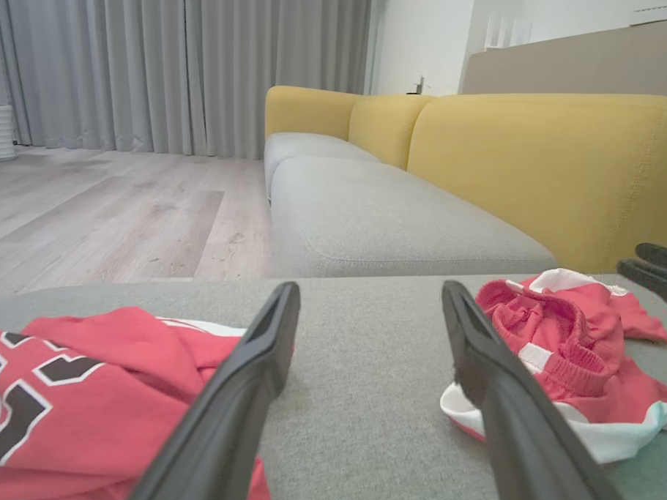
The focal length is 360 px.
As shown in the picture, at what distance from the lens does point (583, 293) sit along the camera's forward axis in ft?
1.15

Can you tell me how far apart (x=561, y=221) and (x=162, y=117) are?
3.47 meters

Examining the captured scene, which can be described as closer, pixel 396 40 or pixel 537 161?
pixel 537 161

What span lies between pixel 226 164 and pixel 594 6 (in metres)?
2.71

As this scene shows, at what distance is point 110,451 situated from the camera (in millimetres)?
175

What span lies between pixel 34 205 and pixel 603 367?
7.428 ft

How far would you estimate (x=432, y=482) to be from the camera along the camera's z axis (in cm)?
19.3

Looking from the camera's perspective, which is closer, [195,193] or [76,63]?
[195,193]

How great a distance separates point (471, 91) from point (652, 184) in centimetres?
128.8

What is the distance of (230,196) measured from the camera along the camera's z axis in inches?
87.06

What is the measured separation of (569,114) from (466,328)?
3.086ft

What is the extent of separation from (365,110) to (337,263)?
6.457ft

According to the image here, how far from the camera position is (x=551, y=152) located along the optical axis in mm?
813

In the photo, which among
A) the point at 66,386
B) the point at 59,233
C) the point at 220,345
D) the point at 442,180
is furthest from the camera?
the point at 59,233

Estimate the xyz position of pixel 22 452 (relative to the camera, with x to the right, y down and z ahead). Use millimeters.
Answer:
(-148, 96, 172)

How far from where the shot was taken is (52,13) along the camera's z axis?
294.2 cm

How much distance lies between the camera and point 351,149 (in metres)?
2.04

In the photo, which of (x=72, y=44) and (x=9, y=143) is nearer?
(x=9, y=143)

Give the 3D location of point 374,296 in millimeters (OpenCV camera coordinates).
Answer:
(47, 53, 402)

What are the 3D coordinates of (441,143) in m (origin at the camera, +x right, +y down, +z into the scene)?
(0.420, -0.410, 1.362)

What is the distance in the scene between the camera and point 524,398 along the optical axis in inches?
2.45

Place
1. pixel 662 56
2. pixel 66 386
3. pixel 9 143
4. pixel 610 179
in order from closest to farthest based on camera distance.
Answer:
pixel 66 386, pixel 610 179, pixel 662 56, pixel 9 143

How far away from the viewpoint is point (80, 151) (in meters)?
3.18
